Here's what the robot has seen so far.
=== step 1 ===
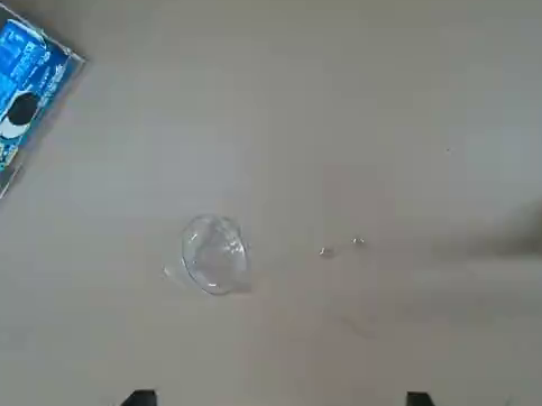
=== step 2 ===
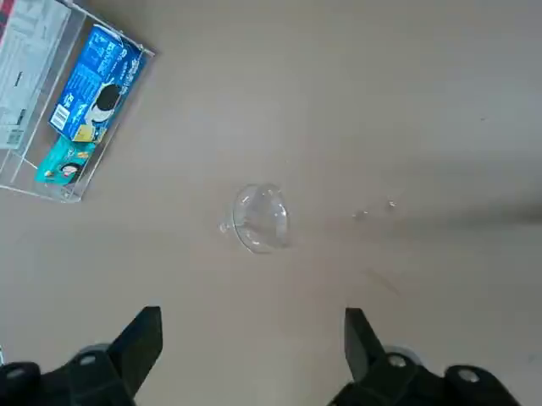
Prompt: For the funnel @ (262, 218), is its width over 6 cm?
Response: Yes.

